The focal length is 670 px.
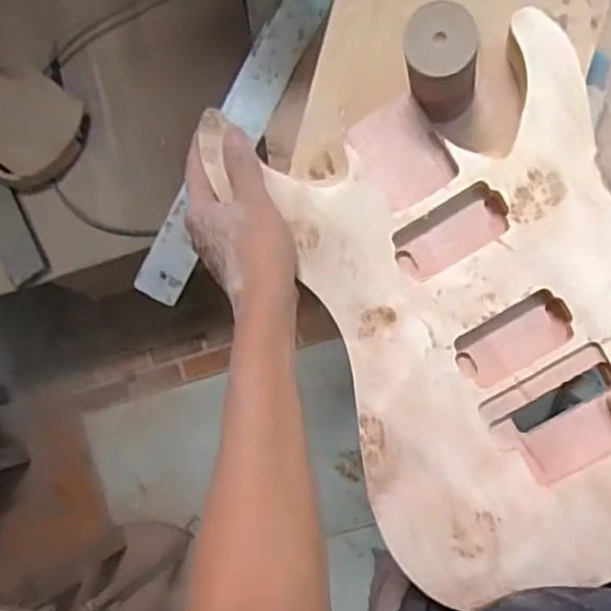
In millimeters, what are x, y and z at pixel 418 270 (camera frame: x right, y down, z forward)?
(85, -23, 494)

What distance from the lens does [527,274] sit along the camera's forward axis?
46.1cm

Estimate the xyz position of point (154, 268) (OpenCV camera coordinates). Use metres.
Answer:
(-0.150, -0.032, 0.709)

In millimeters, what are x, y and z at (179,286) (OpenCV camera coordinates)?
(-126, -14, 714)

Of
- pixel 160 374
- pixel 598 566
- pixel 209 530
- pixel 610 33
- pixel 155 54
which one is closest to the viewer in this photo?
pixel 209 530

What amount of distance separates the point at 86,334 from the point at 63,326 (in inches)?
1.93

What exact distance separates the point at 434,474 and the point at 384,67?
316 mm

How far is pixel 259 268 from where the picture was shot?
47.1 cm

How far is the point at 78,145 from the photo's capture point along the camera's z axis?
3.790 ft

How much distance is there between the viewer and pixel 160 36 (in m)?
1.150

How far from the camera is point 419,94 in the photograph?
1.654 feet

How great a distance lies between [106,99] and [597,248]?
0.926 metres

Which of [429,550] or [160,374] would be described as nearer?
[429,550]

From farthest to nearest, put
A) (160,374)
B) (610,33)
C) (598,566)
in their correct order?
(160,374)
(610,33)
(598,566)

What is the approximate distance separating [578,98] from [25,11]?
101.5cm

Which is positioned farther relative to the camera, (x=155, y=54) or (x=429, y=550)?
(x=155, y=54)

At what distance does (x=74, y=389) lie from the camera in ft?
5.238

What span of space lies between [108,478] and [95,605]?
1.484 feet

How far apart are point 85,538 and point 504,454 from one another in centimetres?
144.8

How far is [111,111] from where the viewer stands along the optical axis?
3.832 feet

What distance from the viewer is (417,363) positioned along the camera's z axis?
47.1 centimetres

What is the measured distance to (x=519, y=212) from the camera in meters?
0.464

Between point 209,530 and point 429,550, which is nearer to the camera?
point 209,530
